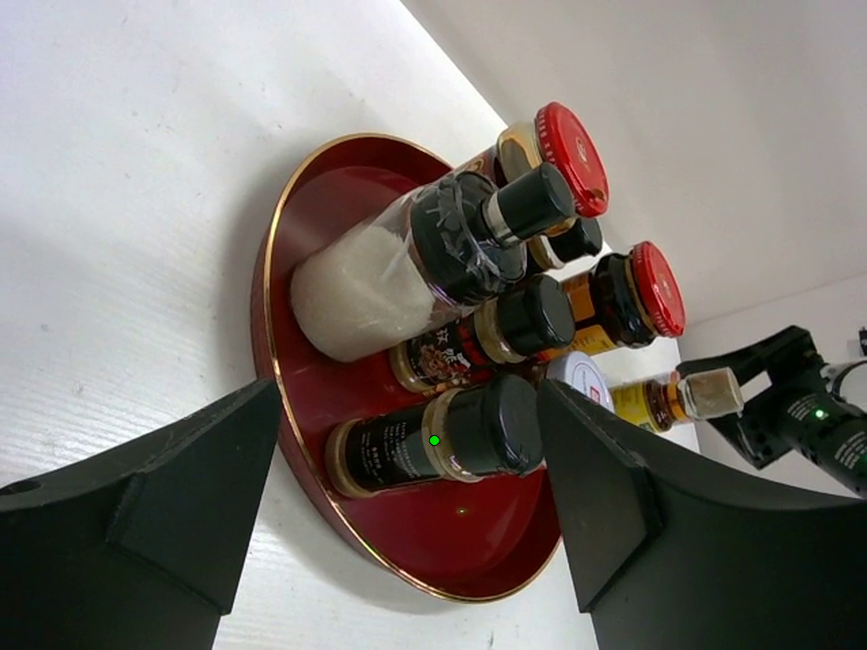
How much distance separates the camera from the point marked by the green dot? Around 21.8 centimetres.
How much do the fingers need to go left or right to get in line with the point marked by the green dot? Close to 0.9 centimetres to the right.
